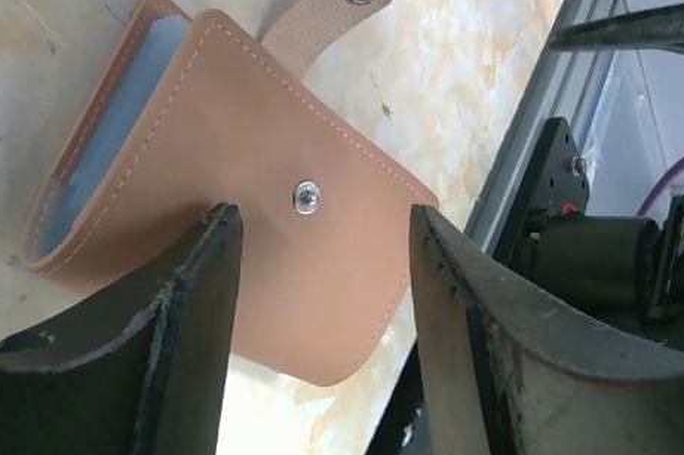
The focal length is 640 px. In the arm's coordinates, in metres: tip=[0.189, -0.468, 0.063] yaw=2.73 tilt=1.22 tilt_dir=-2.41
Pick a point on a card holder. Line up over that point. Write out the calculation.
Card holder: at (204, 131)
Spot straight below the gripper: (268, 222)
Offset right in the picture ≈ -0.024 m
Offset up in the picture ≈ 0.019 m
Picture right, in the arm's axes = (cos(yaw), sin(yaw)) = (cos(2.73), sin(2.73)) = (-0.916, 0.400)
Picture up, in the arm's axes = (-sin(yaw), cos(yaw)) = (-0.400, -0.916)
Move = offset right · picture right + offset up · picture up = -0.024 · (-0.916, 0.400) + 0.019 · (-0.400, -0.916) = (0.014, -0.027) m
New position = tip + move = (0.189, -0.468) + (0.014, -0.027) = (0.203, -0.495) m
Distance to move = √(0.014² + (-0.027)²) = 0.030 m
Lined up to begin with (within 0.02 m)? 0.030 ≥ 0.02, so no
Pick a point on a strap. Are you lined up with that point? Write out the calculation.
Strap: at (344, 0)
Spot straight below the gripper: (268, 222)
Offset right in the picture ≈ 0.039 m
Offset up in the picture ≈ 0.071 m
Picture right, in the arm's axes = (cos(yaw), sin(yaw)) = (cos(2.73), sin(2.73)) = (-0.916, 0.400)
Picture up, in the arm's axes = (-sin(yaw), cos(yaw)) = (-0.400, -0.916)
Move = offset right · picture right + offset up · picture up = 0.039 · (-0.916, 0.400) + 0.071 · (-0.400, -0.916) = (-0.064, -0.049) m
New position = tip + move = (0.189, -0.468) + (-0.064, -0.049) = (0.125, -0.517) m
Distance to move = √((-0.064)² + (-0.049)²) = 0.081 m
Lined up (within 0.02 m)? 0.081 ≥ 0.02, so no
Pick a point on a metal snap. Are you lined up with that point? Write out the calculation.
Metal snap: at (304, 193)
Spot straight below the gripper: (268, 222)
Offset right in the picture ≈ 0.010 m
Offset up in the picture ≈ 0.008 m
Picture right, in the arm's axes = (cos(yaw), sin(yaw)) = (cos(2.73), sin(2.73)) = (-0.916, 0.400)
Picture up, in the arm's axes = (-sin(yaw), cos(yaw)) = (-0.400, -0.916)
Move = offset right · picture right + offset up · picture up = 0.010 · (-0.916, 0.400) + 0.008 · (-0.400, -0.916) = (-0.012, -0.003) m
New position = tip + move = (0.189, -0.468) + (-0.012, -0.003) = (0.177, -0.471) m
Distance to move = √((-0.012)² + (-0.003)²) = 0.012 m
Lined up (within 0.02 m)? 0.012 < 0.02, so yes
